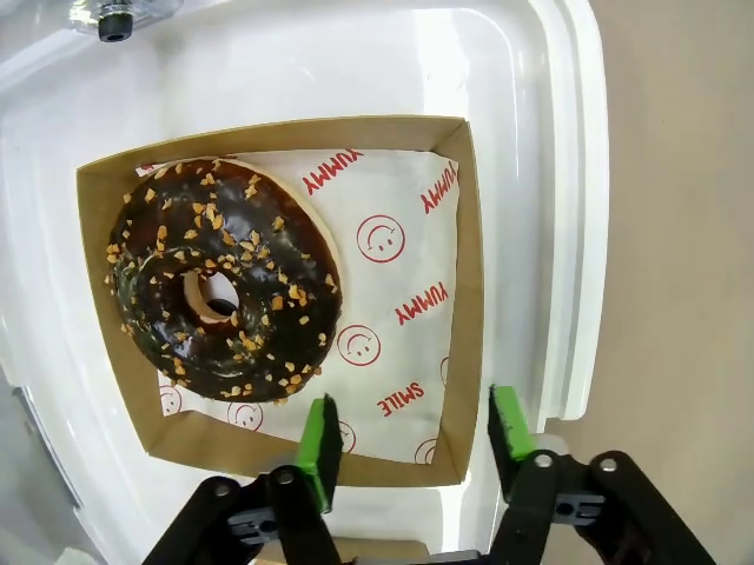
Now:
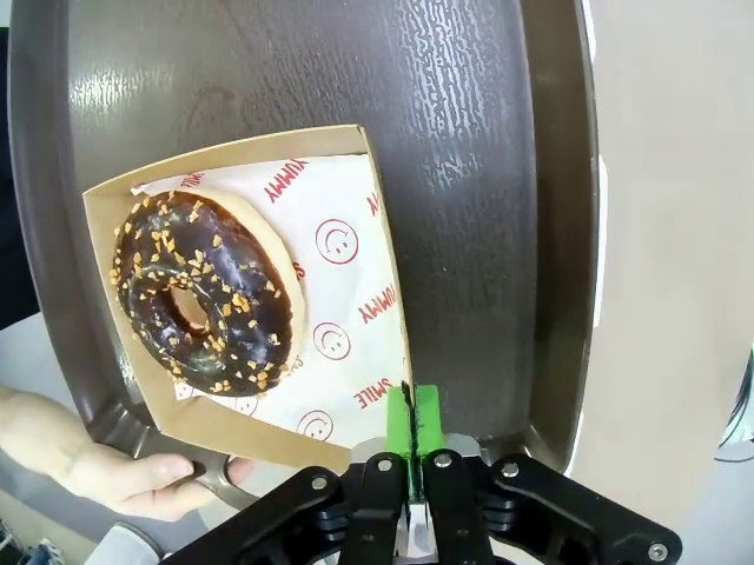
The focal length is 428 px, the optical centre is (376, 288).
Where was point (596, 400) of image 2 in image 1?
hidden
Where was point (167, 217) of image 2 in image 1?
moved
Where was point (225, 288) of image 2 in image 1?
moved
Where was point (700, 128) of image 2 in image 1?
out of view
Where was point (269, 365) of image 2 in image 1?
moved
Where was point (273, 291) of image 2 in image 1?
moved
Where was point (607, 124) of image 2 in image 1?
out of view
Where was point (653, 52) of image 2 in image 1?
out of view
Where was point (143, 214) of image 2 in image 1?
moved
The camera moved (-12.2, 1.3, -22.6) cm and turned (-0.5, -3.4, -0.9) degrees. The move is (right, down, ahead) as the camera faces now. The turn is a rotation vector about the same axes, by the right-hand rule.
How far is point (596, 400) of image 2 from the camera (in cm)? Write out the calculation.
Same point in image 1: hidden, so can't triangulate
Estimated depth ≈ 42.4 cm
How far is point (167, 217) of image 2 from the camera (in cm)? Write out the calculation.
Same point in image 1: it moved, so can't triangulate
Estimated depth ≈ 14.9 cm
